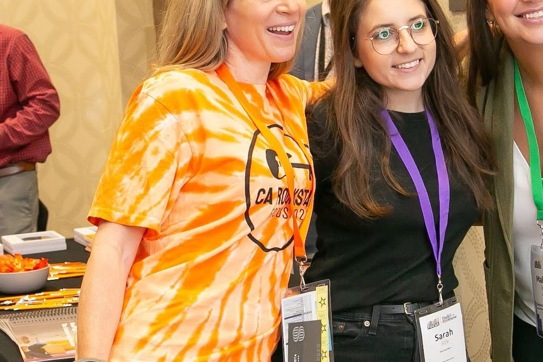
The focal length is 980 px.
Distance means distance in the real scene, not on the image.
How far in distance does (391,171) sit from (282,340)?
1.29 feet

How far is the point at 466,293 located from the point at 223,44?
2072mm

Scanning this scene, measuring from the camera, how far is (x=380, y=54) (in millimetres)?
1855

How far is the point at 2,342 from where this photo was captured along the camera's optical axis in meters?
2.28

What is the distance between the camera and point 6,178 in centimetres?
459

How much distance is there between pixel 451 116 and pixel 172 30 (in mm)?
584

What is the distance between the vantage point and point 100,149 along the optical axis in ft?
23.0

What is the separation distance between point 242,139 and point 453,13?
2.06 metres

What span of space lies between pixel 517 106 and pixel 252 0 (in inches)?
23.9

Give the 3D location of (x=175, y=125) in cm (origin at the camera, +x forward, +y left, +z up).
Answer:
(153, 15, 9)

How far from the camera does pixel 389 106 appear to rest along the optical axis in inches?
75.2

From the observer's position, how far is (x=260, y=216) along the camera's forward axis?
5.14 feet

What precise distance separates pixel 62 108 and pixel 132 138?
563 centimetres

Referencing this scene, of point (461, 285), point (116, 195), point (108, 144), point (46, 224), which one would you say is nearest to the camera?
point (116, 195)

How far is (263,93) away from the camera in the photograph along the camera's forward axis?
1.70 meters

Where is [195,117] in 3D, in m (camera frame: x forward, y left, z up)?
(1.55, 0.12, 0.10)

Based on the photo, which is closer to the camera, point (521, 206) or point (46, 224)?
point (521, 206)

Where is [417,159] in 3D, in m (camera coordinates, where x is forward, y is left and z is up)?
(1.87, -0.28, 0.04)

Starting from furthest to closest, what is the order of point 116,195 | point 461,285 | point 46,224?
point 46,224, point 461,285, point 116,195

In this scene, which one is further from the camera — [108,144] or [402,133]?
[108,144]

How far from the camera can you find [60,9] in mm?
7062

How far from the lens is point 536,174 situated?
183 centimetres

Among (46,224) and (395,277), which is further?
(46,224)
